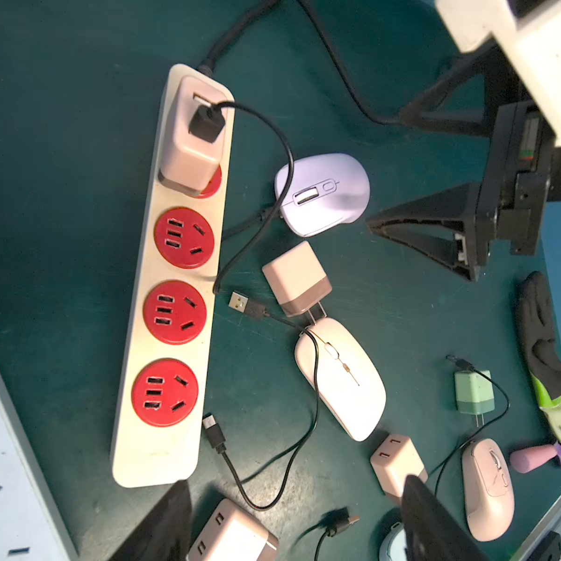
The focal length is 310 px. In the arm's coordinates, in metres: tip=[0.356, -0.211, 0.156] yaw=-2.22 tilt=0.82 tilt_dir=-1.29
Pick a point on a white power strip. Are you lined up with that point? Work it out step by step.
White power strip: pixel (154, 445)
Spot straight below the gripper: (195, 420)
Offset right in the image ≈ -0.022 m
Offset up in the image ≈ -0.011 m
Image right, in the arm's axes = (cos(yaw), sin(yaw)) = (cos(-2.22), sin(-2.22)) = (-0.605, -0.797)
Image up, in the arm's axes = (-sin(yaw), cos(yaw)) = (0.797, -0.605)
Move = offset right × image right + offset up × image up = -0.022 × (-0.605, -0.797) + (-0.011) × (0.797, -0.605) = (0.005, 0.024) m
Goal = tip + move = (0.356, -0.211) + (0.005, 0.024) = (0.361, -0.187) m
Distance to move = √(0.005² + 0.024²) = 0.025 m
Lined up (within 0.02 m)? 0.025 ≥ 0.02, so no
